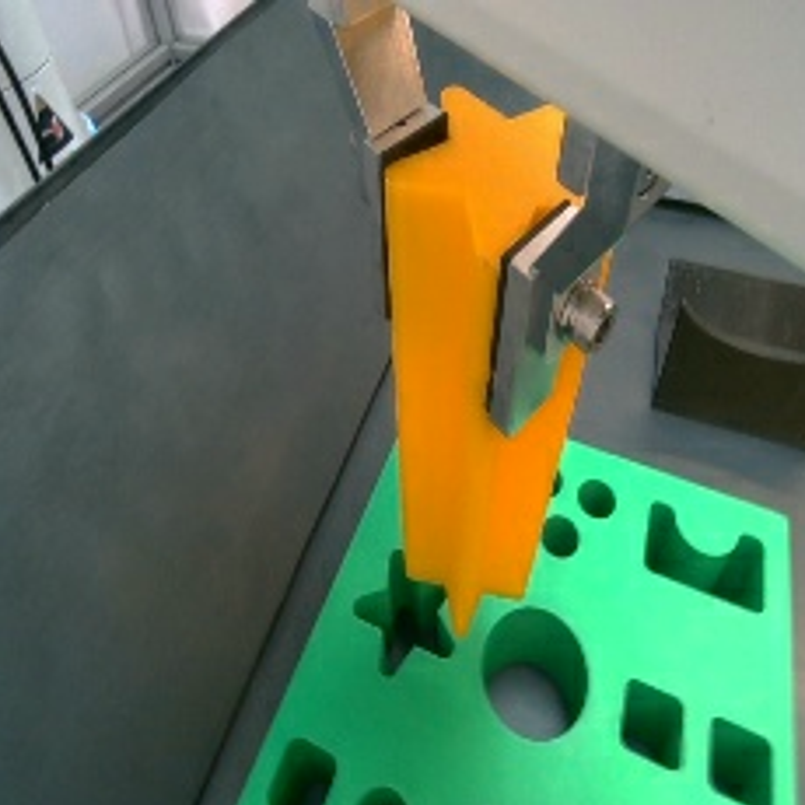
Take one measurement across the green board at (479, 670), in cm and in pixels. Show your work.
True size ~ 24.2 cm
Edge pixels: (299, 670), (789, 670)
Size in pixels = 789 - 299 = 490 px
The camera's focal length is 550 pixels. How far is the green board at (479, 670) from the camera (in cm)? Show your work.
Distance from the camera = focal length * true size / size in pixels = 550 * 24.2 / 490 = 27.2 cm
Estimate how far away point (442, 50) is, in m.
0.593
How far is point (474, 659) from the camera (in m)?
0.275
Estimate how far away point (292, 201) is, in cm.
41.0
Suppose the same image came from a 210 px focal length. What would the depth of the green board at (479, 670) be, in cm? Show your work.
Distance from the camera = focal length * true size / size in pixels = 210 * 24.2 / 490 = 10.4 cm
